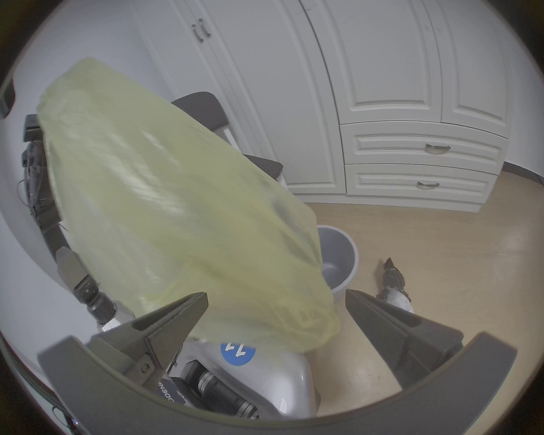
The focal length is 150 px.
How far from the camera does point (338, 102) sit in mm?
436

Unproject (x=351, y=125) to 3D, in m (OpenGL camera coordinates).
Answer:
(0.304, 0.353, -0.477)

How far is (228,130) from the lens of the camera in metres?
0.64

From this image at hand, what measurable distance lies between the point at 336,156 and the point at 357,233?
0.37 metres

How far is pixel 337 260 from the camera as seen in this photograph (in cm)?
54.6

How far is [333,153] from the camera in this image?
60.7cm

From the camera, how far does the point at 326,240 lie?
0.50 metres

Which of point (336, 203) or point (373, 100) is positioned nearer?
point (373, 100)

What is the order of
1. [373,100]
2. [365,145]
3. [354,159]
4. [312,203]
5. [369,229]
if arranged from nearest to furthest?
1. [373,100]
2. [365,145]
3. [354,159]
4. [369,229]
5. [312,203]

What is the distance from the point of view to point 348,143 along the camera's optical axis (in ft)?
1.77

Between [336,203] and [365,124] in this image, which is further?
[336,203]

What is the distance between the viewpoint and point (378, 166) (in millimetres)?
549

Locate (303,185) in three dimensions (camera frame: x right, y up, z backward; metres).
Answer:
(0.176, 0.181, -0.828)

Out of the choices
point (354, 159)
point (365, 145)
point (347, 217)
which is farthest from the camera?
point (347, 217)

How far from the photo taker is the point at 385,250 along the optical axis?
0.54m

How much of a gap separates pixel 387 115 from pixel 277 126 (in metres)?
0.45

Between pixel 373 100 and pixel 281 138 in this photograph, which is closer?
pixel 373 100

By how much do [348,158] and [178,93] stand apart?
38.10 inches

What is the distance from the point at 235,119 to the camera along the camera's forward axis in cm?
65.9

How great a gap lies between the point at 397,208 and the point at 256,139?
0.81 m

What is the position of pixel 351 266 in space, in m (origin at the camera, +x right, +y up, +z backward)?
(0.230, -0.140, -0.387)

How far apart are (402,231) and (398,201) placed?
16.8 centimetres

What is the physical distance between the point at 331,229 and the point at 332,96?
18.77 inches
